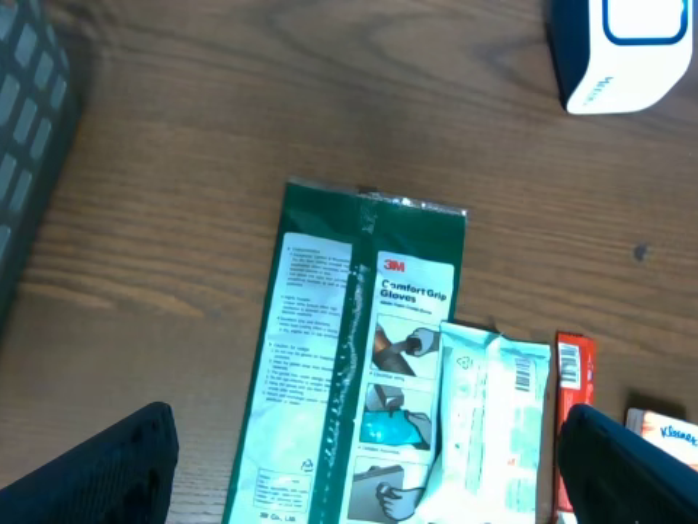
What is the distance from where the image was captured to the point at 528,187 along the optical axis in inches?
15.07

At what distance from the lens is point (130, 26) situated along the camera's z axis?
38.3cm

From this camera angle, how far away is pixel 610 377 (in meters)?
0.352

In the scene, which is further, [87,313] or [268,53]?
[268,53]

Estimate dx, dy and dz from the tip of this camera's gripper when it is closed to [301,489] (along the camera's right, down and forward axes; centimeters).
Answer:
(-3.2, 11.0, 20.3)

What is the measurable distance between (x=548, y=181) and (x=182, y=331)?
12.15 inches

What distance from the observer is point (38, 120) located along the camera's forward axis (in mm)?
290

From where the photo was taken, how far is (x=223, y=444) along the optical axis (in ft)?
1.038

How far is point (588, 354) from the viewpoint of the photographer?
0.351 m

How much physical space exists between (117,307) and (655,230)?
0.424 m

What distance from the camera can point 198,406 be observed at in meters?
0.321

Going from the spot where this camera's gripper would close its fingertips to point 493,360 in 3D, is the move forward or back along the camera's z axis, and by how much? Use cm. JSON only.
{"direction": "forward", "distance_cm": 23.0}

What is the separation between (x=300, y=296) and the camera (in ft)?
1.093

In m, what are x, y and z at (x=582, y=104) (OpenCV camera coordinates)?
(0.197, -0.133, 0.390)

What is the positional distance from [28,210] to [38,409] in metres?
0.129

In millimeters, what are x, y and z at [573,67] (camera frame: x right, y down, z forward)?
(183, -158, 376)

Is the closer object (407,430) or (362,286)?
(407,430)

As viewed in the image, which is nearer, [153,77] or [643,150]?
[153,77]

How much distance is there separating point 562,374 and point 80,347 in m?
0.339

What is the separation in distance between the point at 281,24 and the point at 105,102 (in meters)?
0.154

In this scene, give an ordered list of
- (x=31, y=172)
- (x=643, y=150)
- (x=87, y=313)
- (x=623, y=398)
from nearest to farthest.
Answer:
(x=31, y=172)
(x=87, y=313)
(x=623, y=398)
(x=643, y=150)

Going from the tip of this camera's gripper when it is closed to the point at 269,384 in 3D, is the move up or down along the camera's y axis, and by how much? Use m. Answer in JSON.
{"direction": "down", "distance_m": 0.048}

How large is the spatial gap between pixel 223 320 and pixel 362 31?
0.878 feet

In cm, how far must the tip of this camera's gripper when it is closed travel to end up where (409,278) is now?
25.5

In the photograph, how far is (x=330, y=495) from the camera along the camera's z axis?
30.0 cm

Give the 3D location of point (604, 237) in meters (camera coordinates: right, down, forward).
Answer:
(0.209, -0.020, 0.378)

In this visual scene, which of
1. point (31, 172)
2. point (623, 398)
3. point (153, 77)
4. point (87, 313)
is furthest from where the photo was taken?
point (153, 77)
